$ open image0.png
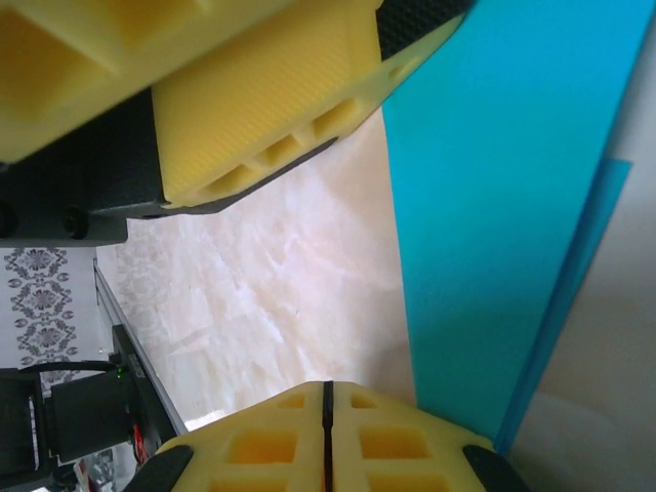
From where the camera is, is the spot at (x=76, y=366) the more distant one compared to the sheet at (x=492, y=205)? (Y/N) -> Y.
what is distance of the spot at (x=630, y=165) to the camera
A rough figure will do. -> 0.05 meters.
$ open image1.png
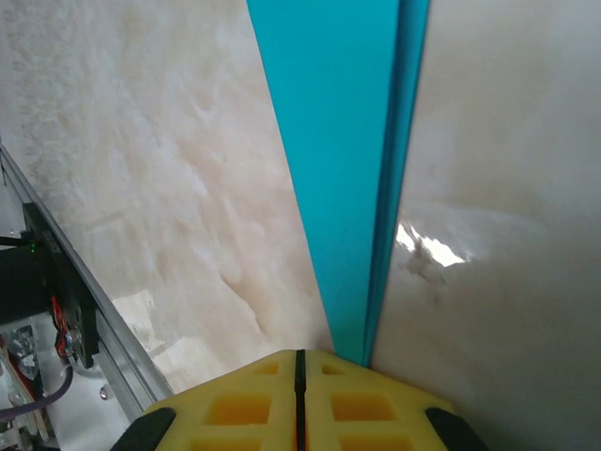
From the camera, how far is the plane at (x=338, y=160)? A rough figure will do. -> 0.07 meters.
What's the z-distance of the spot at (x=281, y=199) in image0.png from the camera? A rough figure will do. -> 0.12 meters.
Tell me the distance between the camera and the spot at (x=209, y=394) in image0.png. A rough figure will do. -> 0.20 meters.
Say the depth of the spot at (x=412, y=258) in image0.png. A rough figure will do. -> 0.08 meters.
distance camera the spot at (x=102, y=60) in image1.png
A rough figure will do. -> 0.16 meters.
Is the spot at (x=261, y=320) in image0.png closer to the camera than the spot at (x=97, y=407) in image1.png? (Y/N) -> Y.
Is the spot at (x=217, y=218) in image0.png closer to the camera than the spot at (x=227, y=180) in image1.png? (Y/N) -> N.
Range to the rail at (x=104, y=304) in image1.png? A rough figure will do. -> 0.25 meters.
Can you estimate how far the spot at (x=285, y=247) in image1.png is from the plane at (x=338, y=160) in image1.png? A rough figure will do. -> 0.03 meters.
